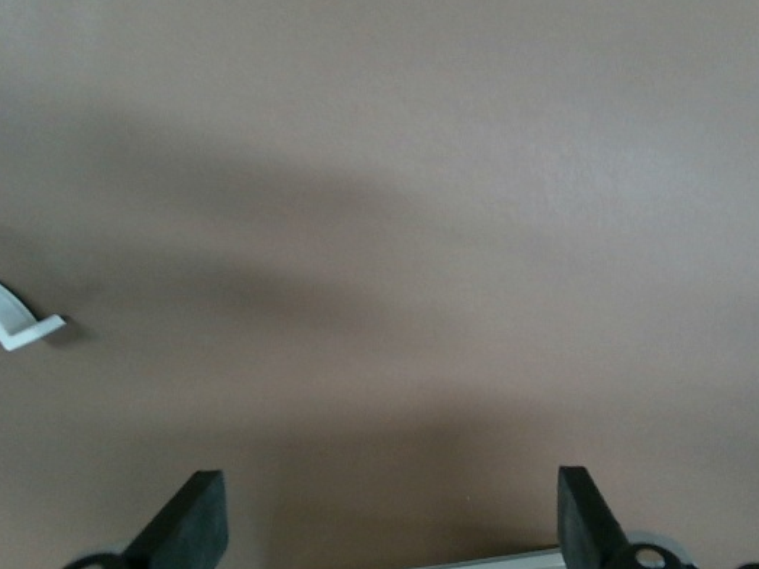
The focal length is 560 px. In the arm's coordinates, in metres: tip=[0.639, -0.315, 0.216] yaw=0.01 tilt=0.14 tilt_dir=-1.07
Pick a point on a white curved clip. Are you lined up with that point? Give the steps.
White curved clip: at (2, 312)
Going straight down, the gripper lands at: (392, 289)
Offset right in the image ≈ -0.244 m
Offset up in the image ≈ -0.001 m
Image right, in the arm's axes = (cos(yaw), sin(yaw)) = (cos(0.01), sin(0.01)) = (1.000, 0.010)
Image up, in the arm's axes = (-sin(yaw), cos(yaw)) = (-0.010, 1.000)
Move = offset right × image right + offset up × image up = -0.244 × (1.000, 0.010) + (-0.001) × (-0.010, 1.000) = (-0.244, -0.003) m
Target = tip + move = (0.639, -0.315) + (-0.244, -0.003) = (0.395, -0.318) m
Length of the move = √((-0.244)² + (-0.003)²) = 0.244 m
Lined up (within 0.02 m)? 0.244 ≥ 0.02, so no
